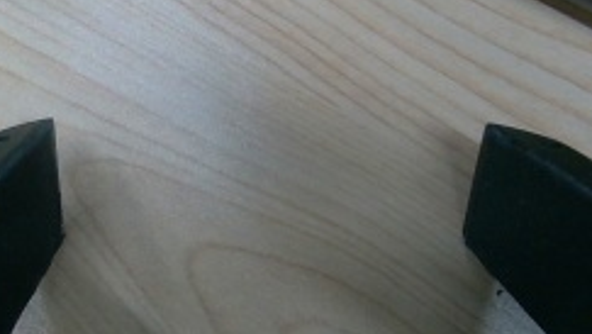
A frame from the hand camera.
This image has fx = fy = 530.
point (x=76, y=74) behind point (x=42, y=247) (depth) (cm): 3
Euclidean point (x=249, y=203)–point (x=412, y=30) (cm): 6
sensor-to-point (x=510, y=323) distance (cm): 10
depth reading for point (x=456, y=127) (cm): 12
